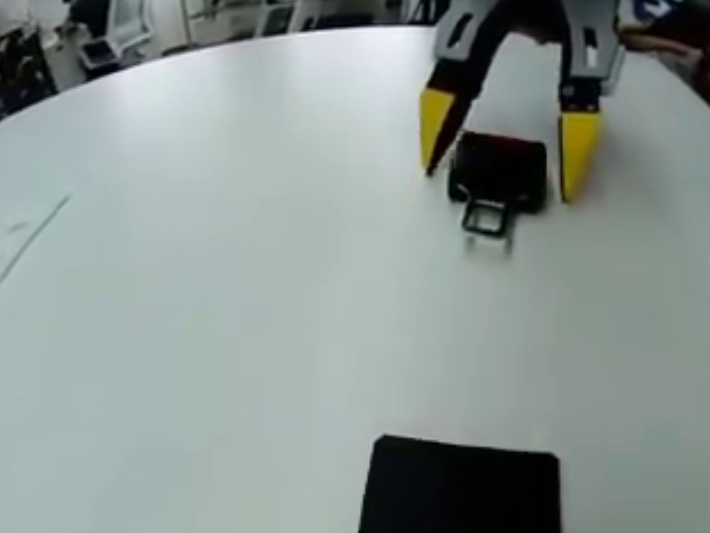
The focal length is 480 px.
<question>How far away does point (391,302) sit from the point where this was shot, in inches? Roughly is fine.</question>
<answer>8 inches</answer>
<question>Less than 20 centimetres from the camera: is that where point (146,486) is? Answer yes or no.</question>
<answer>yes</answer>
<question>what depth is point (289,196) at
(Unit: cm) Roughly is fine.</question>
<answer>27 centimetres</answer>
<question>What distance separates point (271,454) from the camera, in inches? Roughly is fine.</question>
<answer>6 inches</answer>
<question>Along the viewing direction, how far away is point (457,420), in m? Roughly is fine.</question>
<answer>0.15 metres</answer>
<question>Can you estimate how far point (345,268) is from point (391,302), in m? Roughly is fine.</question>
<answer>0.03 metres</answer>
